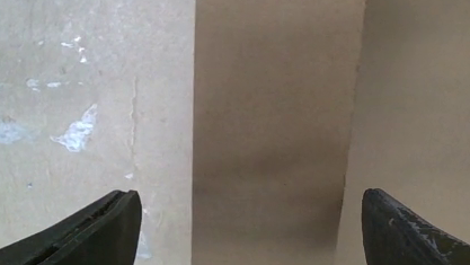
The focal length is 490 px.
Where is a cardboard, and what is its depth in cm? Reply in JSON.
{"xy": [278, 26], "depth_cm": 14.0}
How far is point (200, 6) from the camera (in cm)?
14.1
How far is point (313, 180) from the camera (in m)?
0.152
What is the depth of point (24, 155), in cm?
25.4
